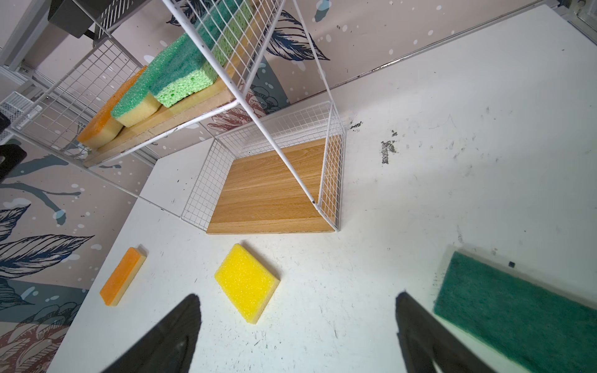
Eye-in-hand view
Which side should I shove the green sponge at pixel (538,327) from, left or right, so it slides out of the frame across the more distant side edge?
(A) left
(B) right
B
Measuring sideways from the green sponge at pixel (538,327), which edge of the frame, left or right, could a ruler reach only in the longest distance?
(A) left
(B) right
A
If an editor dragged the two together until they overlapped, respecting occlusion by depth, which of the green sponge at pixel (538,327) or the yellow sponge at pixel (247,283) would get covered?
(A) the green sponge
(B) the yellow sponge
B
